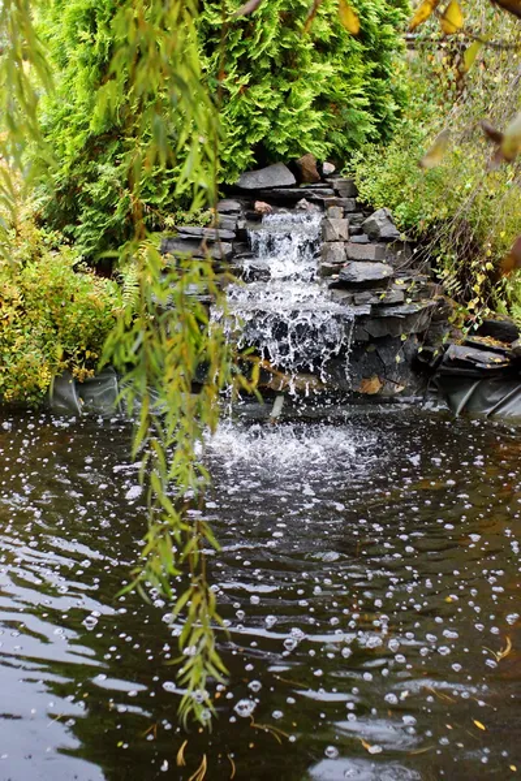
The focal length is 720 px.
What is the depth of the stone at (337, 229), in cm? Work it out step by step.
Endpoints: (321, 229), (348, 229)
Real span ~ 27.4 cm
Apparent span = 348 - 321 = 27 px
Distance from the camera = focal length * real span / apparent span = 720 * 27.4 / 27 = 730.7 cm
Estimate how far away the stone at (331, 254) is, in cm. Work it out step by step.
Endpoints: (320, 252), (346, 252)
Real span ~ 25.5 cm
Apparent span = 346 - 320 = 26 px
Distance from the camera = focal length * real span / apparent span = 720 * 25.5 / 26 = 706.2 cm
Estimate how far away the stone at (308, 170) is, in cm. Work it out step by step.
Endpoints: (304, 154), (313, 183)
Real span ~ 35.5 cm
Apparent span = sqrt((313 - 304)**2 + (183 - 154)**2) = 30 px
Distance from the camera = focal length * real span / apparent span = 720 * 35.5 / 30 = 852.0 cm
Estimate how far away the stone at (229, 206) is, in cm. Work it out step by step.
Endpoints: (216, 208), (242, 208)
Real span ~ 27.3 cm
Apparent span = 242 - 216 = 26 px
Distance from the camera = focal length * real span / apparent span = 720 * 27.3 / 26 = 756.0 cm
